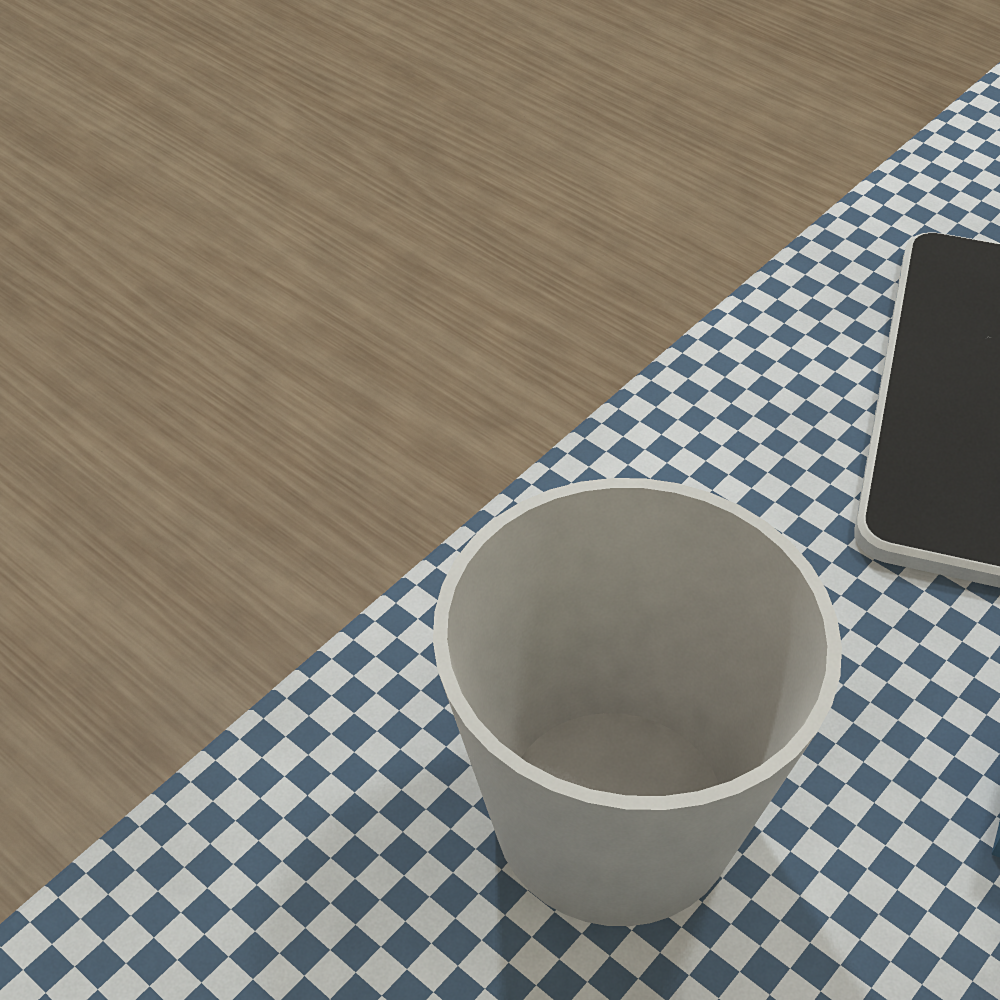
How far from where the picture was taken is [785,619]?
33.5 centimetres

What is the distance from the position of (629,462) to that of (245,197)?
1548mm

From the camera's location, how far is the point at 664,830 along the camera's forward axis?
0.978 feet

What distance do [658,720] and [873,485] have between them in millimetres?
103

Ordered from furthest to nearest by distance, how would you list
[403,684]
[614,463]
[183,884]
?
[614,463] > [403,684] > [183,884]

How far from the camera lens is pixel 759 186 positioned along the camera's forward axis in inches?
75.86

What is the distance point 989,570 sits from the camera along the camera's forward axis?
41.6 centimetres

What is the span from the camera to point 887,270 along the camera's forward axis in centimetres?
51.1

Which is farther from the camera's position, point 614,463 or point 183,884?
point 614,463

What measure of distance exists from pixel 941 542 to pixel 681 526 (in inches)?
4.40

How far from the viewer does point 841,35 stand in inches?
84.99

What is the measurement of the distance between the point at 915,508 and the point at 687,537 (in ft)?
0.368

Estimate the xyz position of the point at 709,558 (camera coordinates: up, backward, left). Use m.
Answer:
(-0.014, -0.348, -0.049)

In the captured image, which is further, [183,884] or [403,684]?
[403,684]

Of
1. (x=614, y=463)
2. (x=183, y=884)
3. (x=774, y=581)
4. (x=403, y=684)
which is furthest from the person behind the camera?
(x=614, y=463)

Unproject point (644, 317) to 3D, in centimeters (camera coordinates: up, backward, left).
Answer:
(21.5, -176.3, -17.0)

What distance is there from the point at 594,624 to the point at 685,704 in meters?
0.033

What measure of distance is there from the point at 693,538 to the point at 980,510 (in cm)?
12.4

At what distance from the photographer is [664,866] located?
1.045ft

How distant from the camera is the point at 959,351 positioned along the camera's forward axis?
0.473 m

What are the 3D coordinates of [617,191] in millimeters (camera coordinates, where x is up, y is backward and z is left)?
(395, -1920, -150)

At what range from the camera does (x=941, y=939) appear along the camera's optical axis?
0.353 meters
